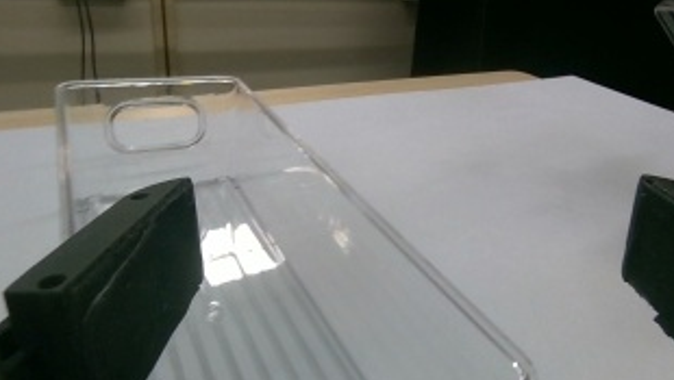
Of the spot at (127, 33) and the spot at (396, 44), the one sitting further away is the spot at (396, 44).
Weighing the spot at (175, 31) against the spot at (183, 229) for camera distance, the nearer is the spot at (183, 229).
The spot at (601, 57) has a depth from the camera of 1.3 m.
The range from the camera to the spot at (292, 344) is 0.2 m.
The straight-line distance between the spot at (127, 33) and the spot at (183, 229) is 1.5 m.
